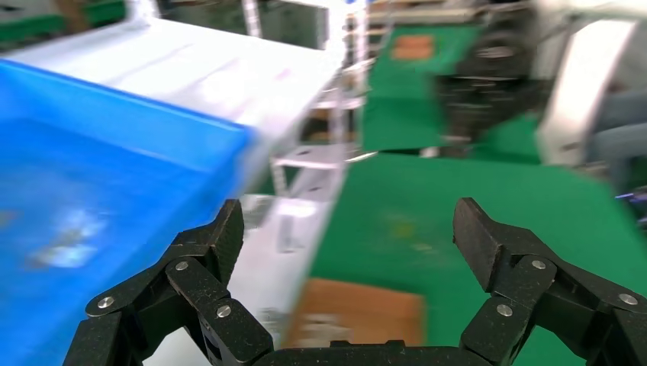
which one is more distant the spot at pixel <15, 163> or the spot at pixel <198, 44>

The spot at pixel <198, 44>.

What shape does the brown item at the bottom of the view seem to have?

It looks roughly rectangular.

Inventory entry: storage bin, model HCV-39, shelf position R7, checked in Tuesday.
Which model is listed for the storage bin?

The storage bin is listed as model HCV-39.

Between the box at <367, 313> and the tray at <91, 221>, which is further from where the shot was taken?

The box.

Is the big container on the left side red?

No, the container on the left is blue.

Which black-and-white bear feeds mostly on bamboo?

The giant panda

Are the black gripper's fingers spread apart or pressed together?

The gripper's fingers are spread apart.

